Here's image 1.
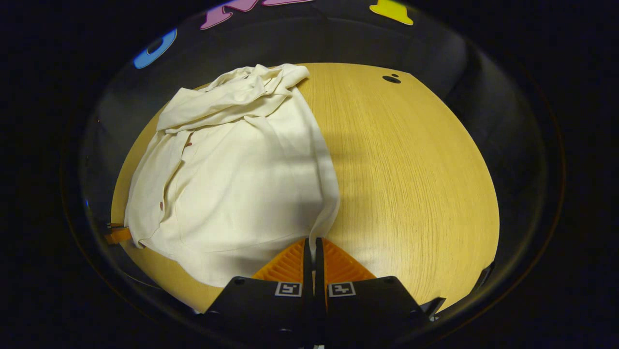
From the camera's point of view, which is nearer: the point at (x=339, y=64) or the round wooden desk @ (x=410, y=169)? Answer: the round wooden desk @ (x=410, y=169)
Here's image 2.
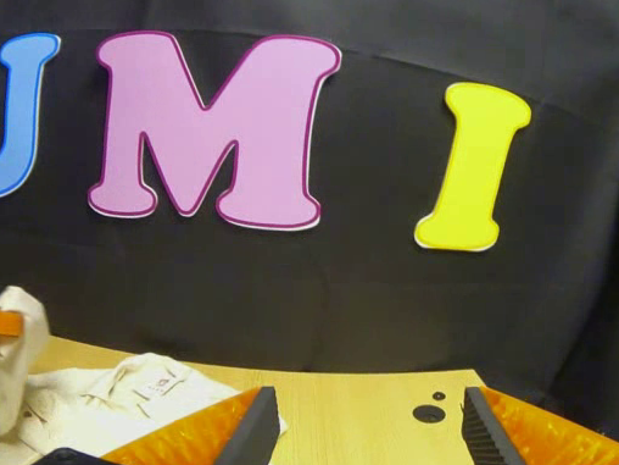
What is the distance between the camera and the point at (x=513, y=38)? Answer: 55.1 cm
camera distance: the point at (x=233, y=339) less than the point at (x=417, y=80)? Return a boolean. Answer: false
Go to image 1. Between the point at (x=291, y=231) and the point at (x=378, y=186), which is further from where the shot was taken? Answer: the point at (x=378, y=186)
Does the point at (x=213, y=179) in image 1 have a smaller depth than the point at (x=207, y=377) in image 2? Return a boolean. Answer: true
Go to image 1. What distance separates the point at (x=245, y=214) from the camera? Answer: 15.6 cm
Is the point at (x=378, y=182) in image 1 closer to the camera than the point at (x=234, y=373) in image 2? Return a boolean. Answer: true
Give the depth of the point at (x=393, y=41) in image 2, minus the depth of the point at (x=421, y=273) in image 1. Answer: 43.0 cm
